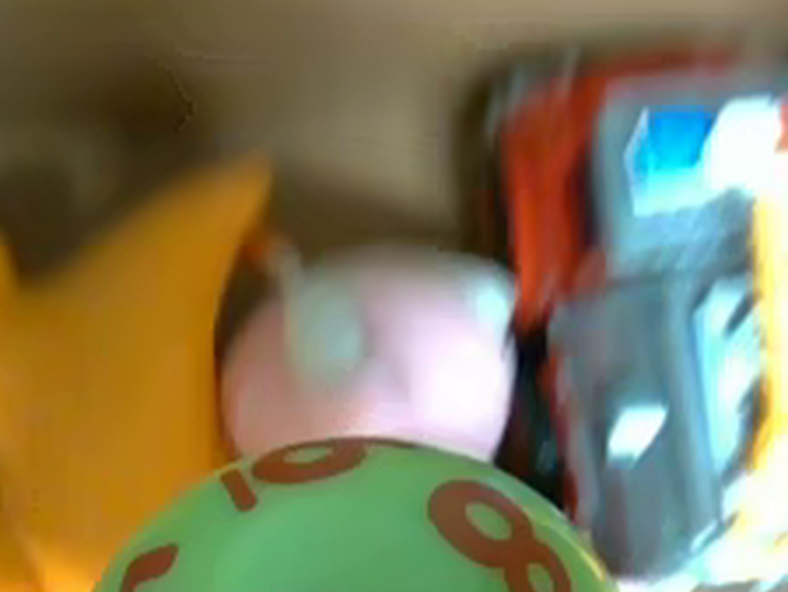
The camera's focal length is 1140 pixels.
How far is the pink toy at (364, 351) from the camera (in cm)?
20.8
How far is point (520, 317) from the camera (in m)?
0.21
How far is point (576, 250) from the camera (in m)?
0.20
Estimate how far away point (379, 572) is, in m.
0.09
